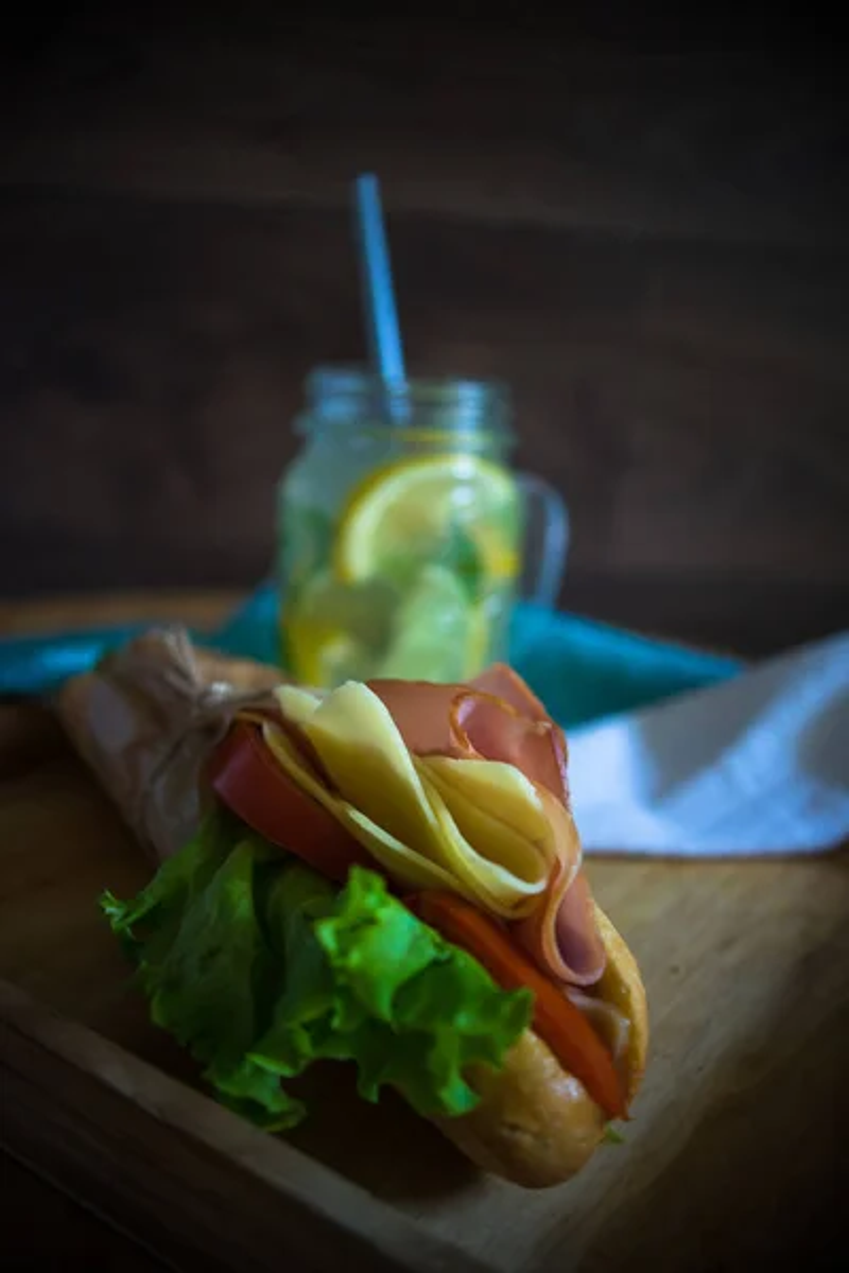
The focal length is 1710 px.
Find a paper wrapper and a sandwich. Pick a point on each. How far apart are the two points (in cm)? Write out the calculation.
Paper wrapper: pixel (158, 728), depth ~ 49.0 cm
Sandwich: pixel (366, 898), depth ~ 36.3 cm
Offset across the image ~ 7.0 cm
Depth offset = 49.0 - 36.3 = 12.7 cm
Straight-line distance = sqrt(offset across the image**2 + depth offset**2) = sqrt(7.0**2 + 12.7**2) = 14.5 cm
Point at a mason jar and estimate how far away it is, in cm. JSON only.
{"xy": [408, 529], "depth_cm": 55.5}
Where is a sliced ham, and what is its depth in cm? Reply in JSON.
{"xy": [544, 762], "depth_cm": 41.0}
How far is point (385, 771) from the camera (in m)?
0.39
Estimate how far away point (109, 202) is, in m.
0.80
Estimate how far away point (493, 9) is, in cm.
80.6
